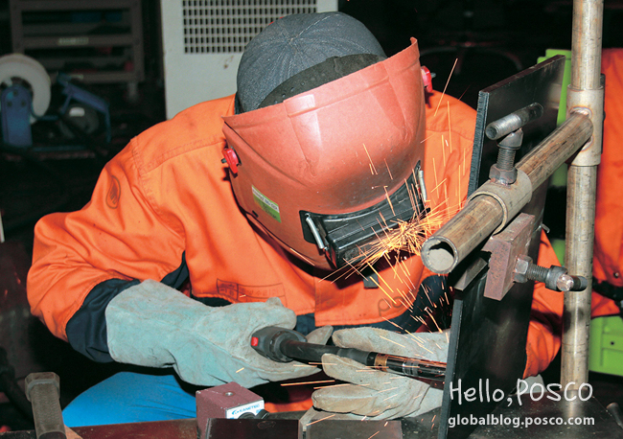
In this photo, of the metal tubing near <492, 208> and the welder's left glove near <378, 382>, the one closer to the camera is the metal tubing.
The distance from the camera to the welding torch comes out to 1154 millimetres.
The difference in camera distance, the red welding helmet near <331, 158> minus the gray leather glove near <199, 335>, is -174 millimetres.
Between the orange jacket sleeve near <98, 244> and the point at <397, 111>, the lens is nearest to the point at <397, 111>.
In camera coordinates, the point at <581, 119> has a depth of 1059 millimetres.
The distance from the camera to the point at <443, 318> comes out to 1464 millimetres.
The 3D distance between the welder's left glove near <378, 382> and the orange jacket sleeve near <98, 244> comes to 511 millimetres.
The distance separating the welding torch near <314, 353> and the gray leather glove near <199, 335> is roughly 183 millimetres.
